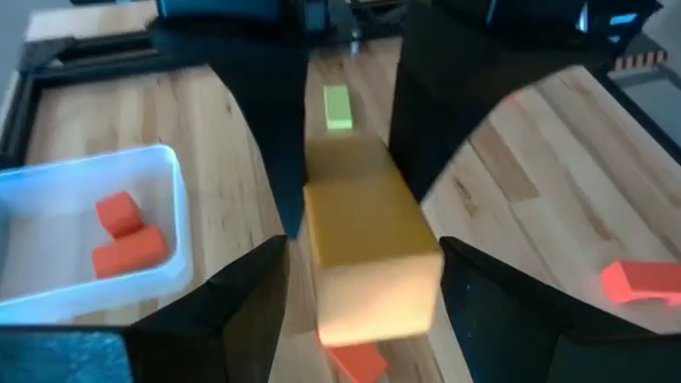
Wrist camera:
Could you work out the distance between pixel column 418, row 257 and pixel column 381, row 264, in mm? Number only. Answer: 10
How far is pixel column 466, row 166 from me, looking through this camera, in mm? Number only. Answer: 428
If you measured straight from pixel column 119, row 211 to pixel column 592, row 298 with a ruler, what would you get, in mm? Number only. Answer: 442
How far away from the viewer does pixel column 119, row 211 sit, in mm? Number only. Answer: 342
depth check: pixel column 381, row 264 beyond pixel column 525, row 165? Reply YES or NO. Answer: NO
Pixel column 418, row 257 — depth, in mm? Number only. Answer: 99
